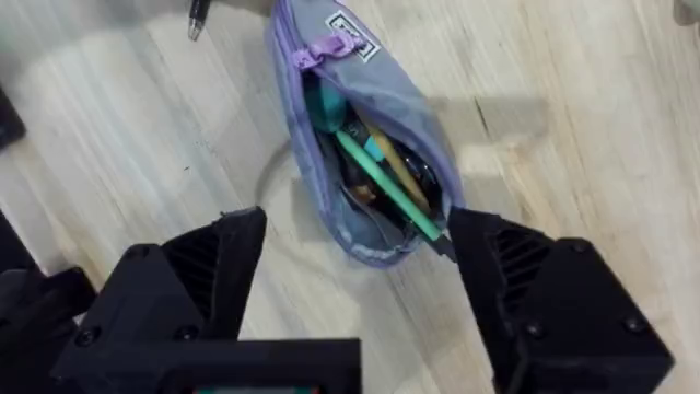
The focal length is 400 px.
If you stretched a string from the point at (409, 41) straight to the point at (419, 101), how long would it be, in m? Just the number.
Answer: 0.080
Quick check: how far is the point at (458, 48) from the point at (265, 251), in m? Just the number.
Answer: 0.248
Is the point at (492, 76) at less than 0.5 m from the camera? Write 1 for yes and 0 for no.
Answer: 1
How far does the camera sit from the point at (316, 38), in m? Just the number.
Answer: 0.254
